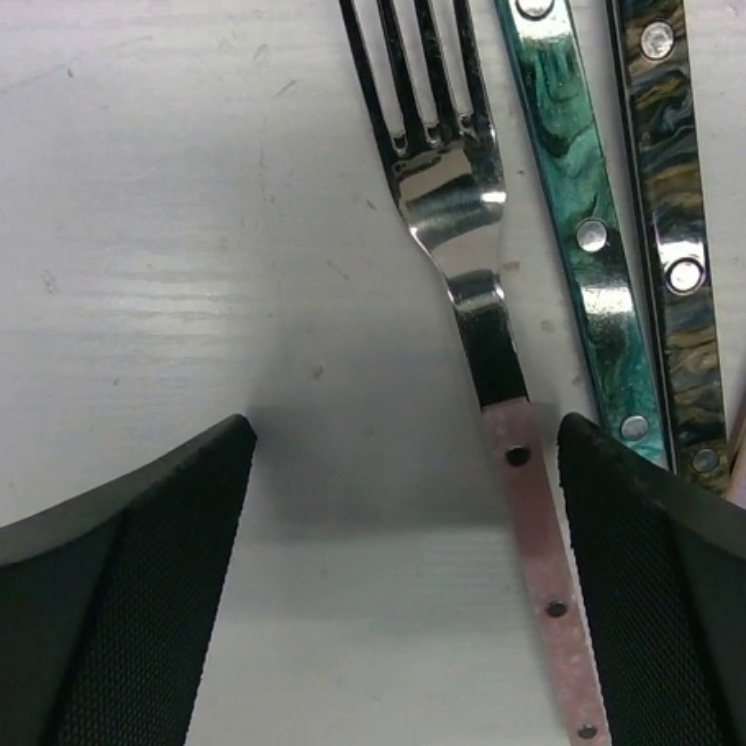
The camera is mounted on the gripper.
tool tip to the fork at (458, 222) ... 6cm
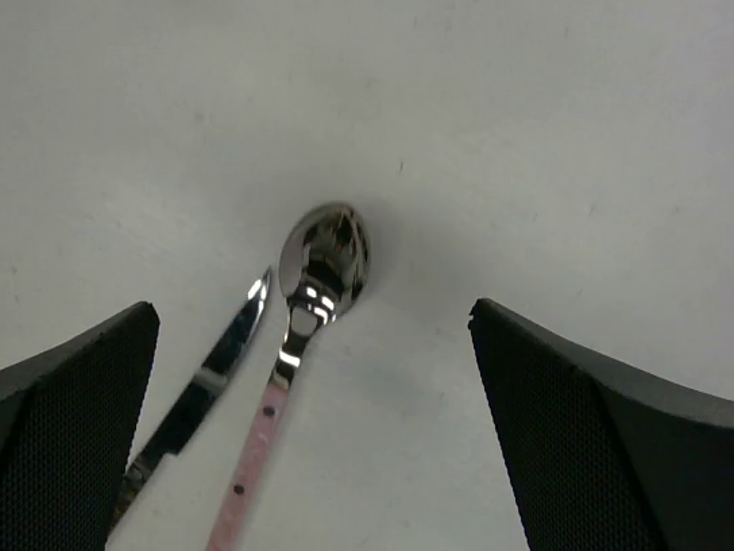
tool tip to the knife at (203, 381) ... 14cm
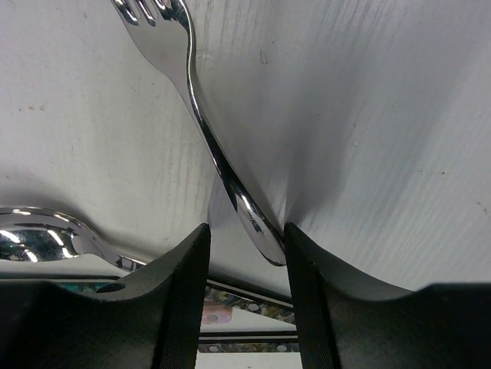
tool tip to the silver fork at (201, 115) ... 6cm
